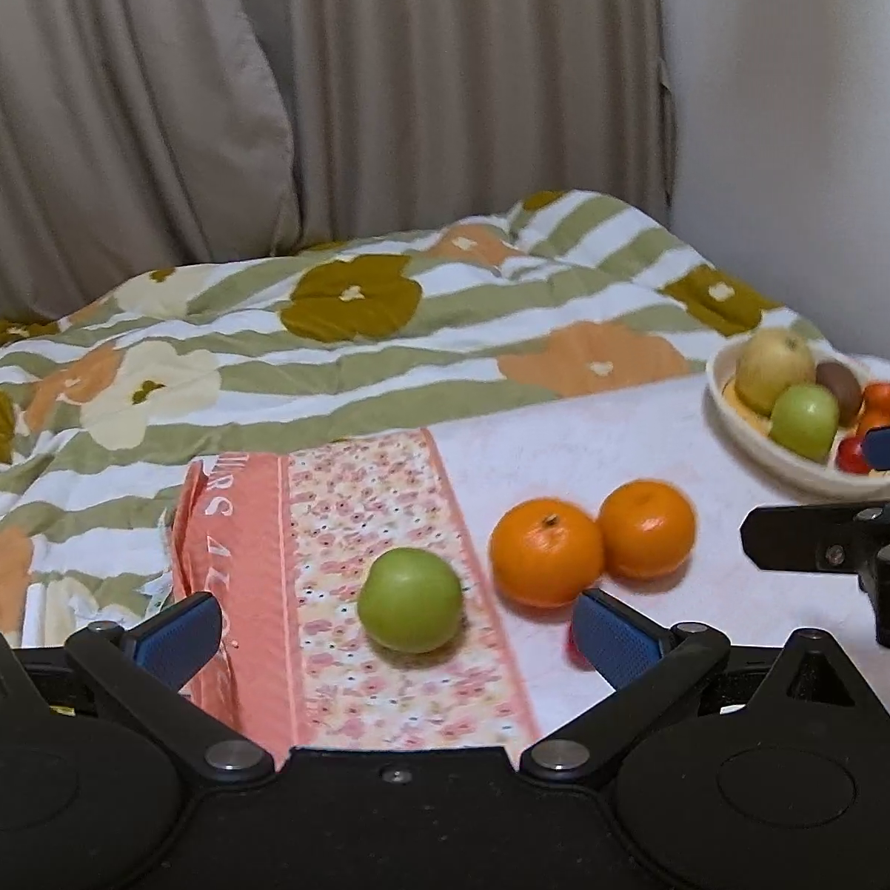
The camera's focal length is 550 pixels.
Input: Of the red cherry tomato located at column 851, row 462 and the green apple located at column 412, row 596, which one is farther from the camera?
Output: red cherry tomato
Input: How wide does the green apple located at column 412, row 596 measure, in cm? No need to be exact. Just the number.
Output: 5
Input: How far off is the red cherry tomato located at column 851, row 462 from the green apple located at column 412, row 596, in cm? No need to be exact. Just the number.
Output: 34
